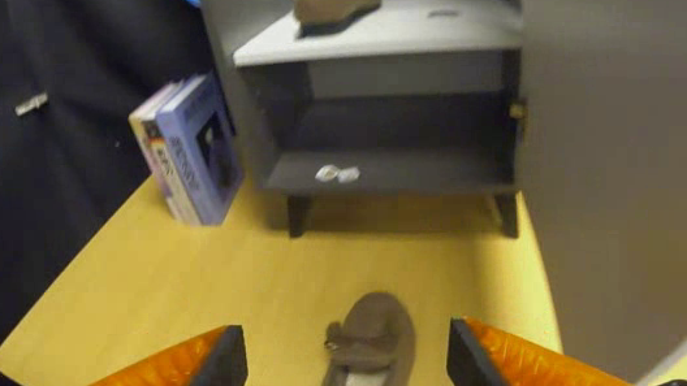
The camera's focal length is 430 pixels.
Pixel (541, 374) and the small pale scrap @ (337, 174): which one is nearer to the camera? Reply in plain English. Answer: That's pixel (541, 374).
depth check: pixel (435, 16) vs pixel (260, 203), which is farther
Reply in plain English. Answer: Pixel (260, 203) is further.
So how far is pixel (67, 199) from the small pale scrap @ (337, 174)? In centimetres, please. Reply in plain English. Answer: approx 83.1 centimeters
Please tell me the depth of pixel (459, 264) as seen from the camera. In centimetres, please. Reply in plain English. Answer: Pixel (459, 264) sits about 54.0 centimeters away.
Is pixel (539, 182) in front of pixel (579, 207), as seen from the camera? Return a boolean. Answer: false
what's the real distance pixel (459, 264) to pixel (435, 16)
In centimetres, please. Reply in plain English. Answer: Looks like 37.0 centimeters.
